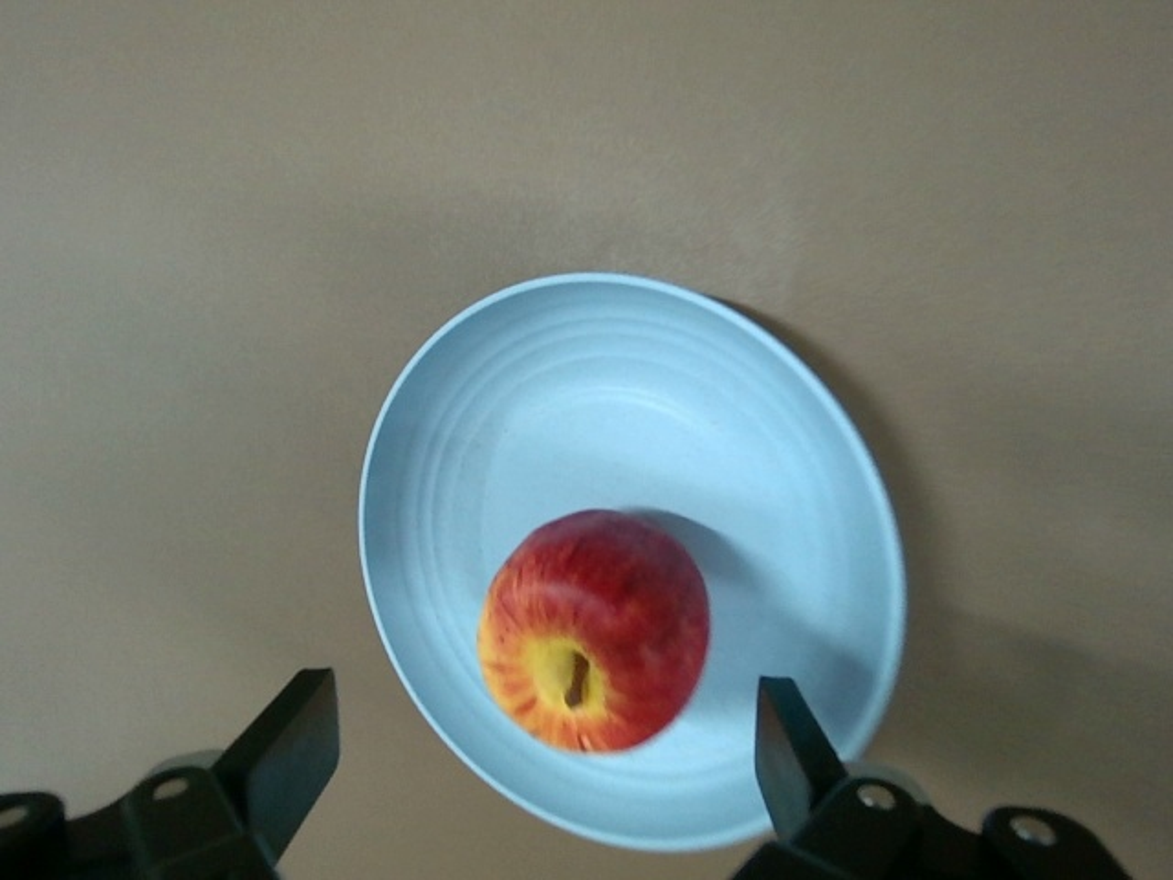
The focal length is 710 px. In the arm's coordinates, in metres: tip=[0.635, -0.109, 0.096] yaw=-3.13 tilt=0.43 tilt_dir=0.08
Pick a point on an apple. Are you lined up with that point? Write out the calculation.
Apple: pixel (592, 627)
Where the gripper would land: (609, 657)
Gap right in the picture: about -0.004 m
Gap up in the picture: about 0.008 m
Picture right, in the arm's axes = (cos(yaw), sin(yaw)) = (cos(-3.13), sin(-3.13)) = (-1.000, -0.012)
Picture up, in the arm's axes = (-sin(yaw), cos(yaw)) = (0.012, -1.000)
Move = gap right * picture right + gap up * picture up = -0.004 * (-1.000, -0.012) + 0.008 * (0.012, -1.000) = (0.004, -0.008) m
Goal = tip + move = (0.635, -0.109) + (0.004, -0.008) = (0.639, -0.117) m
Length of the move = sqrt(0.004^2 + (-0.008)^2) = 0.009 m
Lined up (within 0.02 m)? 0.009 < 0.02, so yes
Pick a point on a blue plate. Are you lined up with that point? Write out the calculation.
Blue plate: pixel (552, 422)
Where the gripper would land: (609, 657)
Gap right in the picture: about -0.045 m
Gap up in the picture: about 0.060 m
Picture right, in the arm's axes = (cos(yaw), sin(yaw)) = (cos(-3.13), sin(-3.13)) = (-1.000, -0.012)
Picture up, in the arm's axes = (-sin(yaw), cos(yaw)) = (0.012, -1.000)
Move = gap right * picture right + gap up * picture up = -0.045 * (-1.000, -0.012) + 0.060 * (0.012, -1.000) = (0.046, -0.059) m
Goal = tip + move = (0.635, -0.109) + (0.046, -0.059) = (0.681, -0.168) m
Length of the move = sqrt(0.046^2 + (-0.059)^2) = 0.075 m
Lined up (within 0.02 m)? 0.075 >= 0.02, so no
